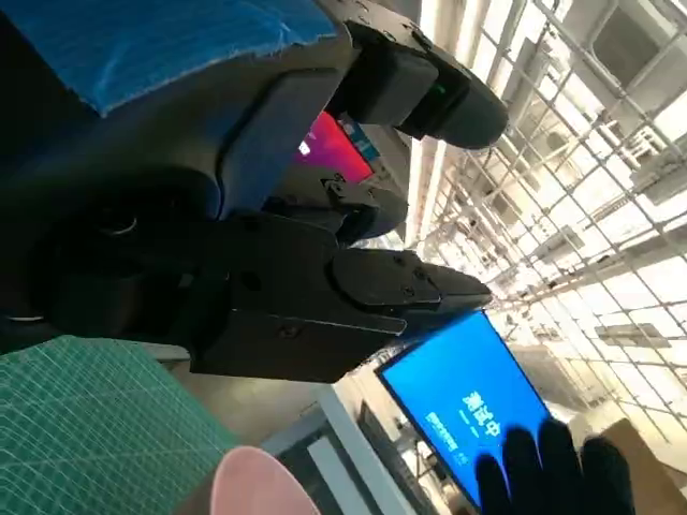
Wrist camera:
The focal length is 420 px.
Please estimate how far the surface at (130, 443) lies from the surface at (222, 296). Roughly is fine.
Roughly 343 mm.
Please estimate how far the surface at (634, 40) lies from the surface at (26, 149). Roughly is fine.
Roughly 3085 mm.
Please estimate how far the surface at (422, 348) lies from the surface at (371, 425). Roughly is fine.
Roughly 233 mm.
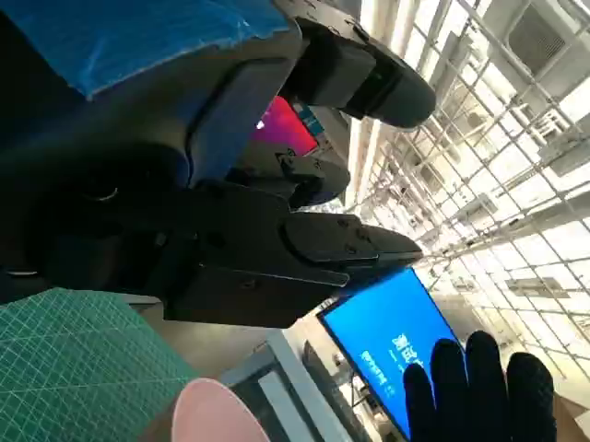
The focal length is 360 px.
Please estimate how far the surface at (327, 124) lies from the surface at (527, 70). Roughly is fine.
Roughly 2166 mm.
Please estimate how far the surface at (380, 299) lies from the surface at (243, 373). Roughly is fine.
Roughly 455 mm.
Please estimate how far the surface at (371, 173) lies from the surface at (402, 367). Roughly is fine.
Roughly 3810 mm.
